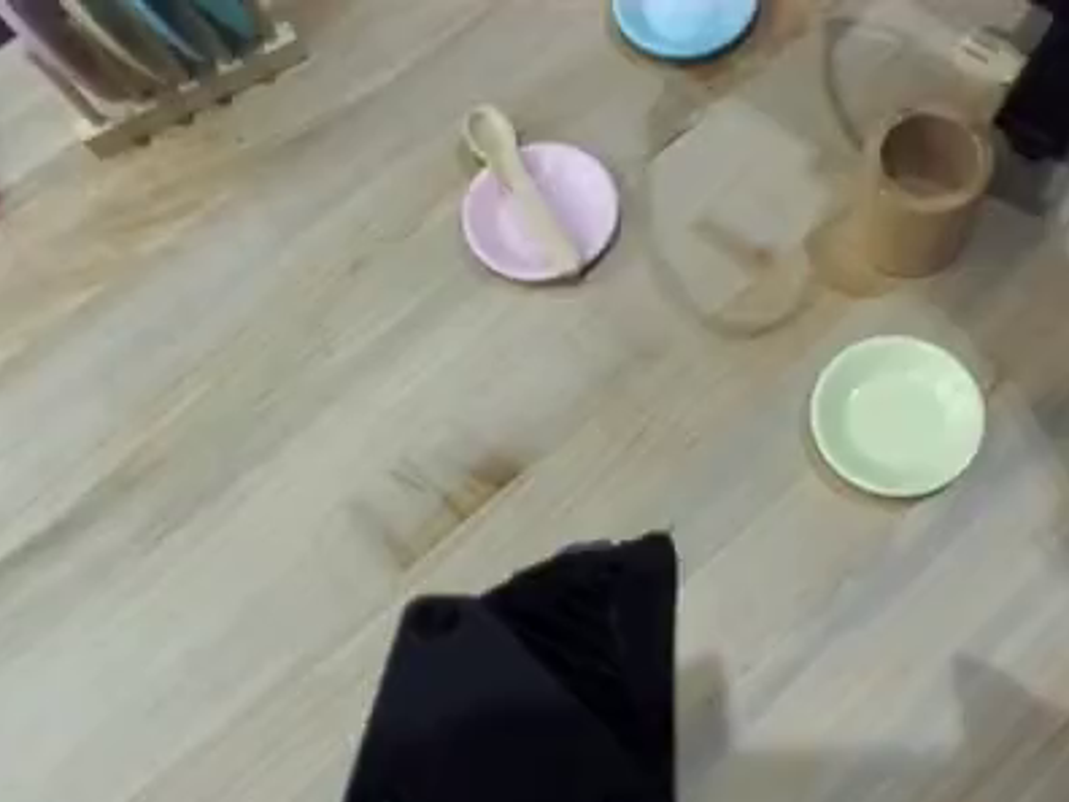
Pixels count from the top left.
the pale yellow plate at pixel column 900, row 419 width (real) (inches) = 3.2
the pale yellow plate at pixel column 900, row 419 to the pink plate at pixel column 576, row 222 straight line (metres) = 0.191
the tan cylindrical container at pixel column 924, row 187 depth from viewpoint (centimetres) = 47.8
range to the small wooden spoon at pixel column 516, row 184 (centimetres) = 50.3
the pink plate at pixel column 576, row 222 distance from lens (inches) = 19.7
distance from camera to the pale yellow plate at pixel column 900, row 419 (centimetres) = 46.0
